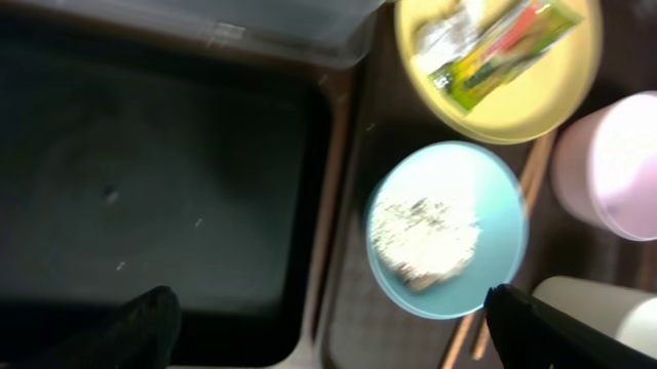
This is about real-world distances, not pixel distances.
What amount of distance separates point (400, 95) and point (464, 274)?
15.2cm

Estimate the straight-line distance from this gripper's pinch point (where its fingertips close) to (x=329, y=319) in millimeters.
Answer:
175

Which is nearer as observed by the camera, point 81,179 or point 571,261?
point 81,179

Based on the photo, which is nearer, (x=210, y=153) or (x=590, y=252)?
(x=210, y=153)

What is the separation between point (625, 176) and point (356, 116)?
26.7cm

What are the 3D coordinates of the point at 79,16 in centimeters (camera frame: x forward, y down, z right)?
(21.0, -10.7, -16.1)

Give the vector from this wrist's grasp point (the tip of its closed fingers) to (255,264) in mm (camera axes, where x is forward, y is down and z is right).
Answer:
(147, 24, -54)

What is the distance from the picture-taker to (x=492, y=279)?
251 mm

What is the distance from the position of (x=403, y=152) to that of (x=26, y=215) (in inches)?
10.29

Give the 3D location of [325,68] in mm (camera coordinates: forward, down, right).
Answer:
(251, -88, -4)

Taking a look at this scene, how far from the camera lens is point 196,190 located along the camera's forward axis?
0.759 feet

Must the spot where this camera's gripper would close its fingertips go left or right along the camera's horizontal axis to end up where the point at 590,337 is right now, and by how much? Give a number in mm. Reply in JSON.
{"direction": "right", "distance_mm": 50}

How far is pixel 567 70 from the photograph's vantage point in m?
0.293

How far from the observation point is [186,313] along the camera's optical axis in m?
0.231

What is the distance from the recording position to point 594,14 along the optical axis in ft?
0.923

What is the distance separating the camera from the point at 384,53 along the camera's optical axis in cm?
26.1

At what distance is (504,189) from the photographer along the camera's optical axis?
245 mm

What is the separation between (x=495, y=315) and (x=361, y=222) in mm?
170

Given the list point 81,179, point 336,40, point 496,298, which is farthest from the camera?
point 336,40

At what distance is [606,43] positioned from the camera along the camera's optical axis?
1.029 ft

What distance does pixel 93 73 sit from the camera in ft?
0.705

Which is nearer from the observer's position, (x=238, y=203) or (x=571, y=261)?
(x=238, y=203)

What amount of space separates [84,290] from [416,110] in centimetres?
27.0

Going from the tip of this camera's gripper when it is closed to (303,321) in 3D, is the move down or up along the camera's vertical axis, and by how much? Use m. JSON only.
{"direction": "down", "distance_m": 0.066}

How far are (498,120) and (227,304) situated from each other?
0.265 meters

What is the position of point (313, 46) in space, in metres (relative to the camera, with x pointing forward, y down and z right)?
(0.246, -0.103, -0.013)

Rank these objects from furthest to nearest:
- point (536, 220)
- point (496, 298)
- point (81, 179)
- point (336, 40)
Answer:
point (536, 220)
point (336, 40)
point (81, 179)
point (496, 298)
